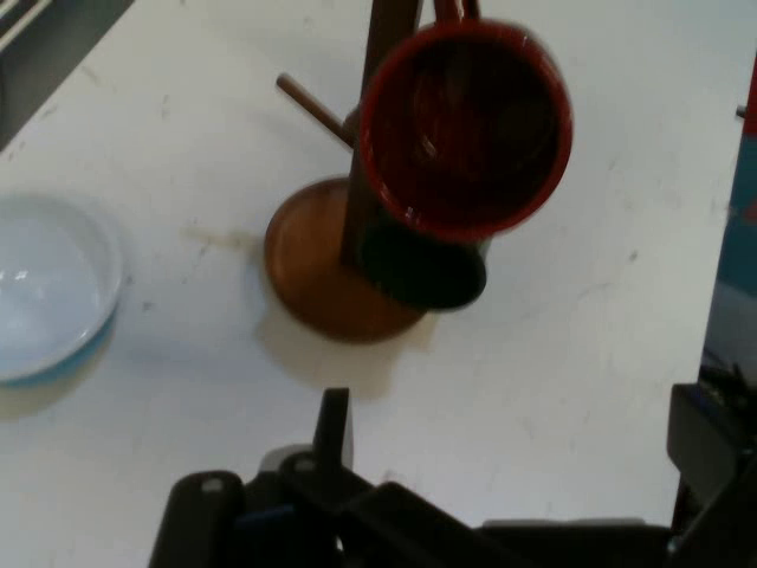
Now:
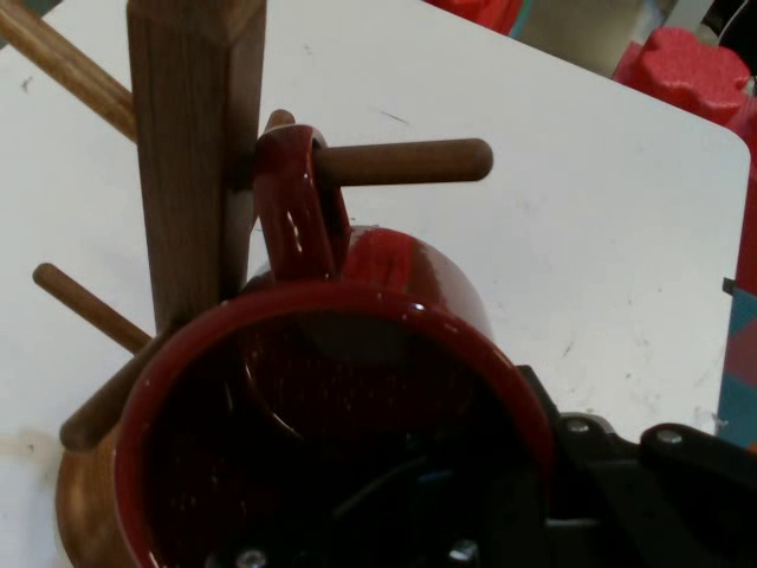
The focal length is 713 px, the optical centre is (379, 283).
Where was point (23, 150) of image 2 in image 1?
[188, 48]
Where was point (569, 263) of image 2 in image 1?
[610, 103]
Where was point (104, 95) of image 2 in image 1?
out of view
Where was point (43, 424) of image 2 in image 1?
[245, 226]
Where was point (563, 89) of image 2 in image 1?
out of view
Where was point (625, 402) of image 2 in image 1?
[657, 198]
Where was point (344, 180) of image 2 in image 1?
out of view
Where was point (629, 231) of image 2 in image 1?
[659, 76]
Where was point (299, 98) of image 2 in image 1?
out of view
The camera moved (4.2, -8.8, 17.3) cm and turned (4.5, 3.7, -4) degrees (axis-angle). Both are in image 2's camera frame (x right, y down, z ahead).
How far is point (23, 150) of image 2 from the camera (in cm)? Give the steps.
Same point in image 1: (188, 48)
Lens distortion: small
Without the rotation = (188, 48) rotated by (-4.5, -3.7, 4) degrees = (158, 91)
Disparity in x = 158 - 23 = 135 px
Pixels from centre = 158 - 379 = -221 px
Depth = (focal length * move right - pixels from centre * move ahead) / disparity = (713 * 4.2 - (-221) * 17.3) / 135 = (2994.6 - (-3823.3)) / 135 = 6817.9 / 135 = 50.5 cm
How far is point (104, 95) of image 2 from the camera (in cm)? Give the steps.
Same point in image 1: out of view, so can't triangulate
Depth by eye: about 17.1 cm
